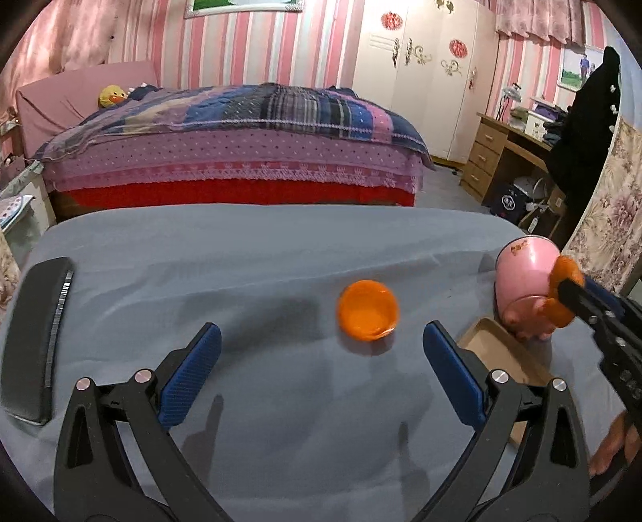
**Quick one: how much further out is the spot at (439, 179) than the spot at (273, 127)?
(a) 54.7 cm
(b) 116.2 cm**
b

**Range to the spot at (324, 200)?
(a) 104.8 cm
(b) 160.1 cm**
a

**Please estimate how far the spot at (439, 179) lies from the spot at (460, 371).
(a) 112.0 cm
(b) 229.8 cm**
b

